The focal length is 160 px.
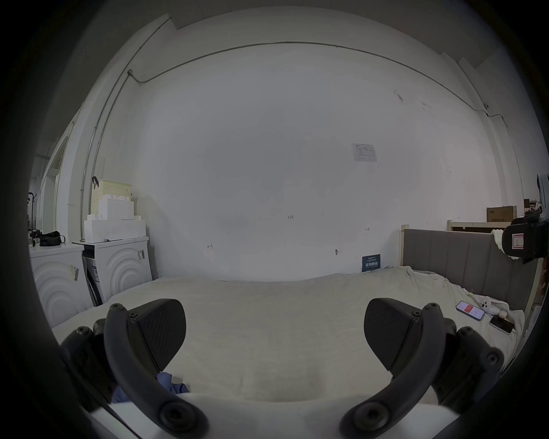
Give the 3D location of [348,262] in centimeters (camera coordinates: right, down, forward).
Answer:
(57.1, 33.0, 115.0)

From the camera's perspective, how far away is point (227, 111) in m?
1.212

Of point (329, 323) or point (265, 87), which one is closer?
point (329, 323)

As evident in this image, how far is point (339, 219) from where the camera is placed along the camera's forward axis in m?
1.162

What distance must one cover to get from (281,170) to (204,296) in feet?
3.315

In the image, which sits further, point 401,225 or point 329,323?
point 401,225

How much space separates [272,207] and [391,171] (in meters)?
1.088

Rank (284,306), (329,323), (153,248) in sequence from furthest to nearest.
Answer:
1. (153,248)
2. (284,306)
3. (329,323)

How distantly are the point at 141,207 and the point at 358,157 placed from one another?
2070mm

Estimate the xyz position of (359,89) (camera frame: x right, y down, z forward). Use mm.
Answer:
(862, -1335, 1147)

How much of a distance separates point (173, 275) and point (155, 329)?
1.496 m

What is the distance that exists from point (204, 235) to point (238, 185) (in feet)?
1.602

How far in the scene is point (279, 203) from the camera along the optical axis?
1.186 m

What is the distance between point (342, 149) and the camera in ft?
3.818

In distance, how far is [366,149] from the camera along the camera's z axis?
3.780 ft

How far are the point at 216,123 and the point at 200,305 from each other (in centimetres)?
141.0

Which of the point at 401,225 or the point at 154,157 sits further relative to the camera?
the point at 154,157

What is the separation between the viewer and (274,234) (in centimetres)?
118.3

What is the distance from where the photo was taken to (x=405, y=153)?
1.126 m

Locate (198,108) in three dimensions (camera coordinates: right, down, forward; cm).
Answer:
(-74.7, -109.2, 122.8)

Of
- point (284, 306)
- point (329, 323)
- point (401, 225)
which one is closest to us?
point (329, 323)

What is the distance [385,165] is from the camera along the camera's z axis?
1.142 metres

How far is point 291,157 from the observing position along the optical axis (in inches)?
46.62
